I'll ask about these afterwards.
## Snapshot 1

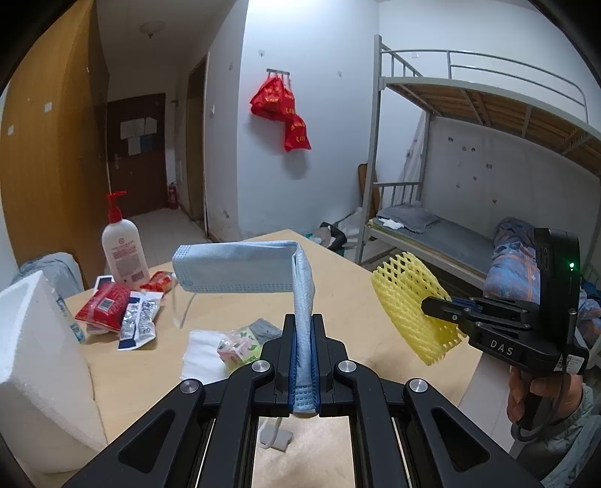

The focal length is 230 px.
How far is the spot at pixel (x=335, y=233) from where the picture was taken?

77.3 inches

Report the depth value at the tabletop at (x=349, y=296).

16.5 inches

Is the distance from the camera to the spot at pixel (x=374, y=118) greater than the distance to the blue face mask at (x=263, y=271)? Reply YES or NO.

YES

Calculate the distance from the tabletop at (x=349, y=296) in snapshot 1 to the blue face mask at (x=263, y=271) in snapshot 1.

12.3 inches

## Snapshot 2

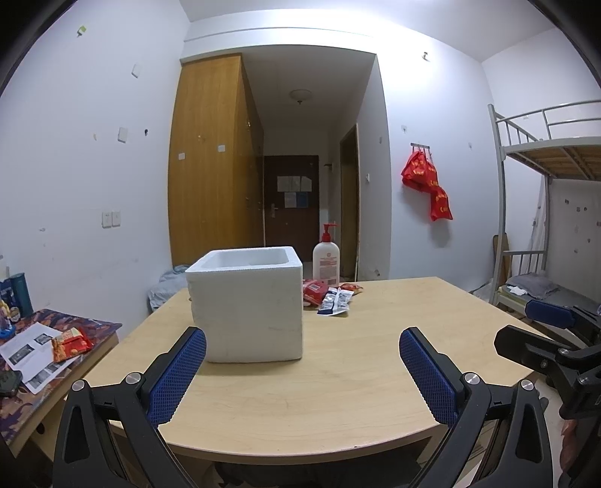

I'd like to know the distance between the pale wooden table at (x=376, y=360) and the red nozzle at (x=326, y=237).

15.7 inches

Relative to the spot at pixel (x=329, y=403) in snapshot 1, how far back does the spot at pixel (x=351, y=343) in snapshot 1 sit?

9.9 inches

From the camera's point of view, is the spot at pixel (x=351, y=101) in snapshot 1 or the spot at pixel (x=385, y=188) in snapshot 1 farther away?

The spot at pixel (x=385, y=188) in snapshot 1

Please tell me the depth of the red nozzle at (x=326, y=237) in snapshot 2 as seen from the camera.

26.1 inches

